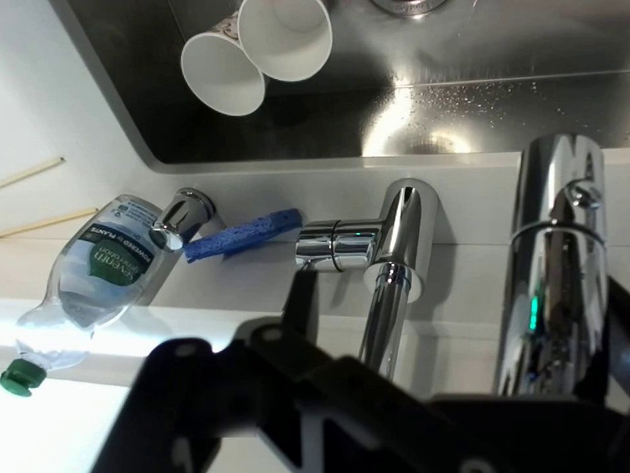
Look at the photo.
I wonder if the spot at pixel [176, 95] is further away from the camera than the spout at [558, 283].
(A) Yes
(B) No
A
So how far away from us is the spot at pixel [476, 34] in this picture?
(A) 51.3 centimeters
(B) 29.4 centimeters
A
delta depth the spot at pixel [131, 324] vs the spot at pixel [462, 159]?
(A) 23.1 centimeters
(B) 8.5 centimeters
(C) 38.0 centimeters
(D) 14.0 centimeters
D
How far off is the spot at pixel [395, 156] from whoever took this picture?
(A) 25.3 centimeters
(B) 13.8 centimeters
(C) 7.6 centimeters
(D) 46.2 centimeters
D
what is distance of the spot at pixel [462, 166] to the camera
(A) 30.5 centimeters
(B) 60.0 centimeters
(C) 42.8 centimeters
(D) 84.2 centimeters
C
How far off is the spot at pixel [94, 286] from whoever took this picture?
(A) 106.5 centimeters
(B) 504.9 centimeters
(C) 48.9 centimeters
(D) 231.8 centimeters
C
If you stretched a string from the spout at [558, 283] straight to the spot at pixel [395, 156], how long would it be?
(A) 34.1 centimeters
(B) 57.6 centimeters
A
